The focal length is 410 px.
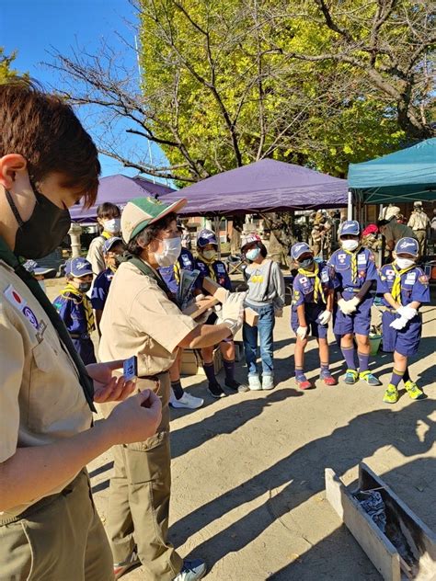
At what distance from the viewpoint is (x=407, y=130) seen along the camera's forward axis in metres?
13.4

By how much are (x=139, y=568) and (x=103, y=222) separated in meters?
4.21

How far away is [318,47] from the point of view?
13305 mm

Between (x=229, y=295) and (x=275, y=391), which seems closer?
(x=229, y=295)

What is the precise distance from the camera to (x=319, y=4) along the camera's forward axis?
10.8m

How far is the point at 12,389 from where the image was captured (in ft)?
2.74

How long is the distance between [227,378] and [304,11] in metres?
11.3

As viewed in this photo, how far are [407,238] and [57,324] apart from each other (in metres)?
4.48

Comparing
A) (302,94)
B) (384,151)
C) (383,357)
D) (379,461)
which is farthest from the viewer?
(384,151)

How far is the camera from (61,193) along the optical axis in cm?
107

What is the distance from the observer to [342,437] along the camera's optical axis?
3.87m

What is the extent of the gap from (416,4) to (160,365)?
492 inches

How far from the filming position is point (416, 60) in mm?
11445

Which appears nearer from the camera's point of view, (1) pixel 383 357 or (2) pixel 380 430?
(2) pixel 380 430

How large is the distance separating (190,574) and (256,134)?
12.5 meters

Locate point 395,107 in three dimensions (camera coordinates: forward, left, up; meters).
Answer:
(14.16, -6.16, 6.35)

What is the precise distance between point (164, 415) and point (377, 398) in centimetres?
326

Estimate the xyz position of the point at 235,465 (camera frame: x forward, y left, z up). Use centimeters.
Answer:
(350, -15, -150)

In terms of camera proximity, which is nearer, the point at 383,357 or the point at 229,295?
the point at 229,295

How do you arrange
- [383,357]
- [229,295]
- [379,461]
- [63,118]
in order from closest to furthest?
[63,118] → [229,295] → [379,461] → [383,357]

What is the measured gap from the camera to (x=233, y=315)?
2.17 metres

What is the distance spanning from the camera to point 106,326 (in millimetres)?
2146

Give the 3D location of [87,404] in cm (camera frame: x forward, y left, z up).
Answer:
(118, 38, -33)
